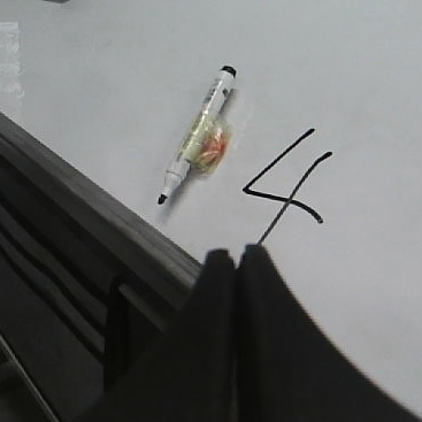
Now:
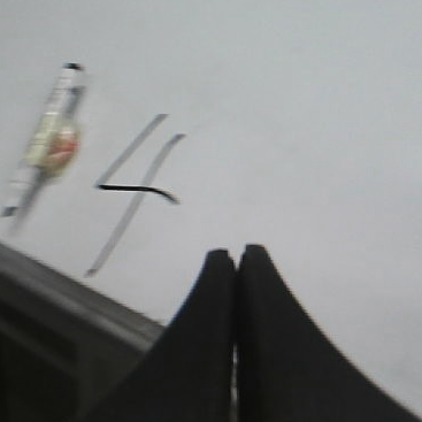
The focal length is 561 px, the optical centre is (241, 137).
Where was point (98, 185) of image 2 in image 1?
[245, 189]
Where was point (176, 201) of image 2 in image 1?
[318, 218]
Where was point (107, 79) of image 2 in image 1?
[259, 86]
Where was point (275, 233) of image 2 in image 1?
[421, 268]
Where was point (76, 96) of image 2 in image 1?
[227, 97]
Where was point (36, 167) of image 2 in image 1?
[188, 161]
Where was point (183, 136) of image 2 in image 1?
[330, 154]
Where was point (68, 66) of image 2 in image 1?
[224, 68]
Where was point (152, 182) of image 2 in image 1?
[296, 195]
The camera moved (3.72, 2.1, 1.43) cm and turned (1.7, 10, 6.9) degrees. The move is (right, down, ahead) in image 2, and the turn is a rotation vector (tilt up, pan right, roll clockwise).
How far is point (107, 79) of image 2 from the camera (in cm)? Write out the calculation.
In image 1: (259, 86)
Lens distortion: small
Corrected for the turn = (259, 86) rotated by (-1.7, -10, -6.9) degrees = (155, 106)
Parallax in x = 155 - 107 = 48 px
Pixels from centre = 155 - 241 = -86 px
Depth = (focal length * move right - pixels from centre * move ahead) / parallax = (561 * 3.72 - (-86) * 1.43) / 48 = (2086.92 - (-122.98)) / 48 = 2209.9 / 48 = 46.0 cm
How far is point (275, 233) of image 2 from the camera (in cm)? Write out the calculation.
In image 1: (421, 268)
Lens distortion: small
Corrected for the turn = (421, 268) rotated by (-1.7, -10, -6.9) degrees = (333, 264)
Parallax in x = 333 - 275 = 58 px
Pixels from centre = 333 - 241 = 92 px
Depth = (focal length * move right - pixels from centre * move ahead) / parallax = (561 * 3.72 - 92 * 1.43) / 58 = (2086.92 - 131.56) / 58 = 1955.36 / 58 = 33.7 cm
